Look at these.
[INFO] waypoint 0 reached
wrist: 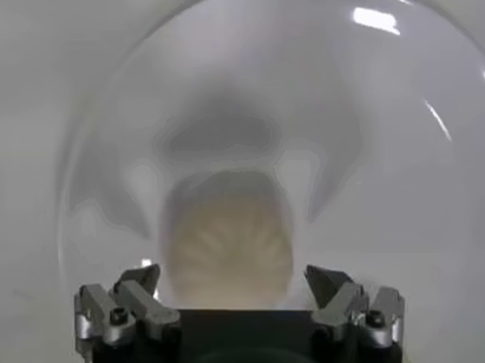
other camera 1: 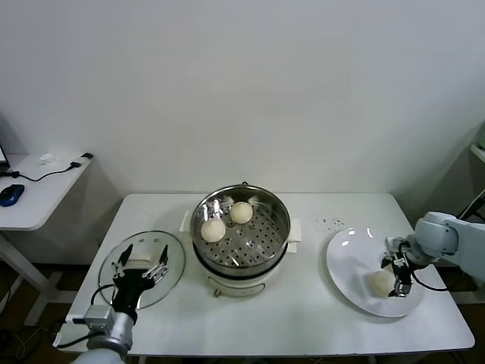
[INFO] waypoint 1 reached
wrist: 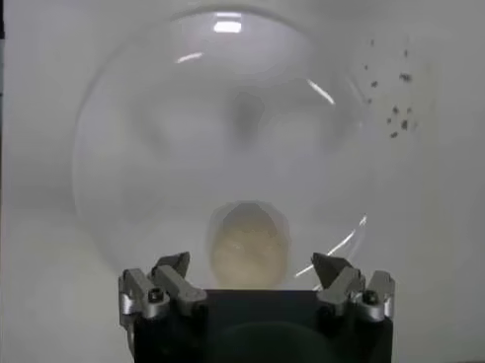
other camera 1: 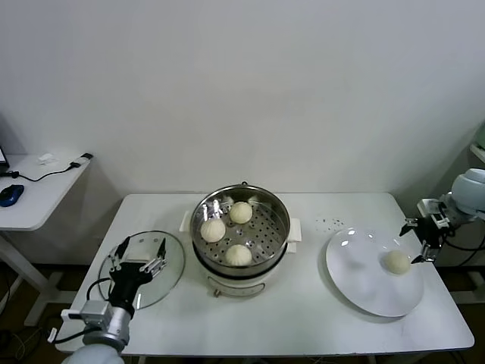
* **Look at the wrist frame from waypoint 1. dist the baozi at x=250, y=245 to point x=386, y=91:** 23.8 cm
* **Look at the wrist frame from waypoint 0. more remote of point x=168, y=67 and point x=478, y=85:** point x=478, y=85
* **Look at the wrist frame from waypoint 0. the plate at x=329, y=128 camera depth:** 26.7 cm
